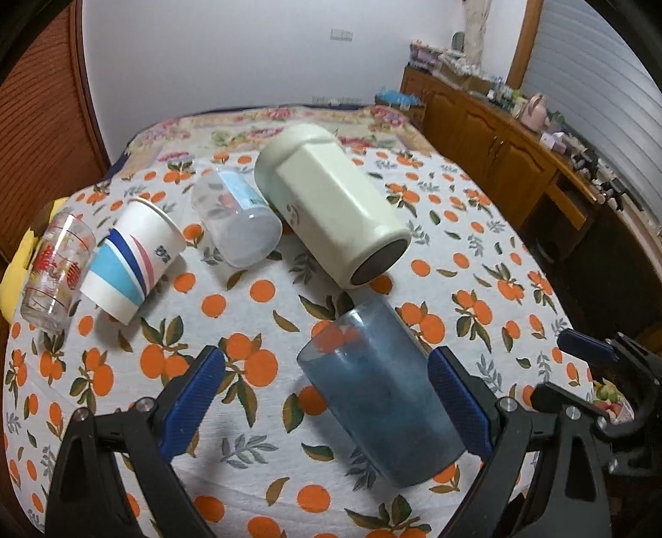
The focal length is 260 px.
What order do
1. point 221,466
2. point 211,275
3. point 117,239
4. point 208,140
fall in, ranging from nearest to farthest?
point 221,466, point 117,239, point 211,275, point 208,140

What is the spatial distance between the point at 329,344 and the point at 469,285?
18.2 centimetres

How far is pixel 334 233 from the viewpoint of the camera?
0.176 meters

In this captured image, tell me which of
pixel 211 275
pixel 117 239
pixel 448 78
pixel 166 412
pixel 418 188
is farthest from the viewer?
pixel 448 78

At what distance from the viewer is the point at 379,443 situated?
10.8 cm

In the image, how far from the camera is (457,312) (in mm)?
218

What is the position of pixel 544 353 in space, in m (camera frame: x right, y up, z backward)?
(0.228, -0.088, -0.200)

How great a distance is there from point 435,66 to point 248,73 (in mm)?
1379

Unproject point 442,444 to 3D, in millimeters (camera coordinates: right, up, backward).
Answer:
(55, -85, -99)

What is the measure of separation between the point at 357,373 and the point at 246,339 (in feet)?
0.314

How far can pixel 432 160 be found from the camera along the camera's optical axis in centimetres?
39.8

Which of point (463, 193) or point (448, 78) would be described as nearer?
point (463, 193)

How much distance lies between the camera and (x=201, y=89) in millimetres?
1461

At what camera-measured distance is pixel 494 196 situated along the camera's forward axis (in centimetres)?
126.4

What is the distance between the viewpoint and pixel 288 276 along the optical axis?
219 millimetres

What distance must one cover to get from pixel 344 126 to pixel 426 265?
1.040m

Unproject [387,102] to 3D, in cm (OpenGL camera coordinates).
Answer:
(40.5, 118.5, -156.5)

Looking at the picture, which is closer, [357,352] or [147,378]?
[357,352]

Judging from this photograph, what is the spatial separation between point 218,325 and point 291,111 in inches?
49.60

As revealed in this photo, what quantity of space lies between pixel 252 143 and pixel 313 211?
0.871 m

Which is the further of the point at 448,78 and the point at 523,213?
the point at 448,78

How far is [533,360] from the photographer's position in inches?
7.63

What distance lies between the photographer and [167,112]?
148.8 centimetres
